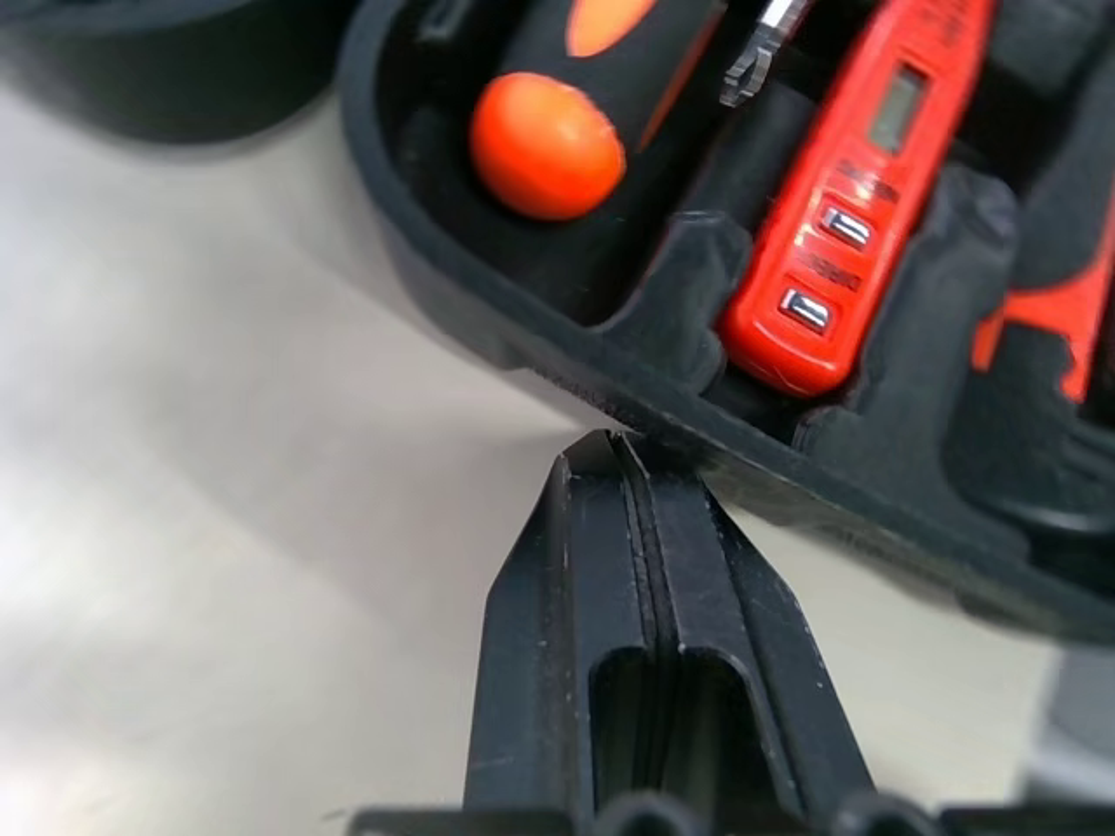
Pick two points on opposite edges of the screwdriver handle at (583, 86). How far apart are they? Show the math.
True span ~ 2.4 cm
Opposite edges: (508, 45), (657, 126)
Apparent span = sqrt((657 - 508)**2 + (126 - 45)**2) = 170 px
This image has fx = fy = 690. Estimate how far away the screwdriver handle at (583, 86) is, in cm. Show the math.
Distance = focal length * true span / apparent span = 690 * 2.4 / 170 = 9.7 cm
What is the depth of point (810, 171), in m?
0.097
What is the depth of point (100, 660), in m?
0.089
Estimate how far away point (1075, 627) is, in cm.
7.6
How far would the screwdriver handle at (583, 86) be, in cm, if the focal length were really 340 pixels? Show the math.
Distance = focal length * true span / apparent span = 340 * 2.4 / 170 = 4.8 cm
